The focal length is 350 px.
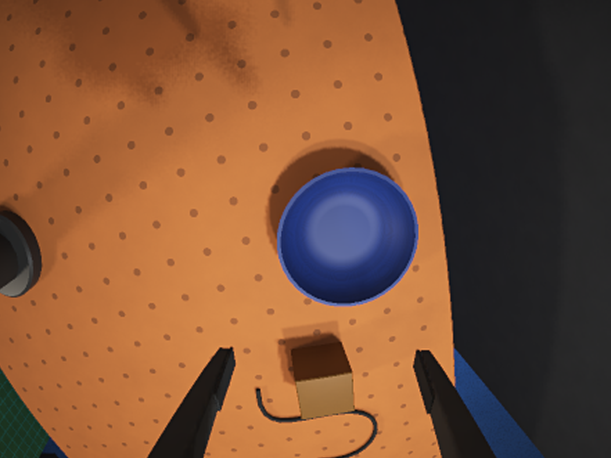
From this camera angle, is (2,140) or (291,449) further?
(291,449)

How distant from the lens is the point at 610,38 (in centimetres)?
28.9

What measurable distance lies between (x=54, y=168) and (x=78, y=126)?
4.7 cm

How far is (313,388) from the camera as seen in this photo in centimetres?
29.0

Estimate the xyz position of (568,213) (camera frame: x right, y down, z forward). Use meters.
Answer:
(0.471, -0.028, 0.496)

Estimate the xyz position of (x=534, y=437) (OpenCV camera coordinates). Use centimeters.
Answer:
(64.0, 59.6, 70.4)

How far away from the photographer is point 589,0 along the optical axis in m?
0.293

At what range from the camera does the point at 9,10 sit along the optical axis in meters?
0.211

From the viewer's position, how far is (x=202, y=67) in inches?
10.18

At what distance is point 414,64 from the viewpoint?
0.929 metres

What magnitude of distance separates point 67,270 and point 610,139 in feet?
2.330

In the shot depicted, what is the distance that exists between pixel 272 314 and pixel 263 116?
0.181 meters

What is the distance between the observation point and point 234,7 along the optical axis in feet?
0.810

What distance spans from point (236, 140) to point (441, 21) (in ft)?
2.373

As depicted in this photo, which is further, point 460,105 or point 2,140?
point 460,105

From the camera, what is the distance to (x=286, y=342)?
33.4cm
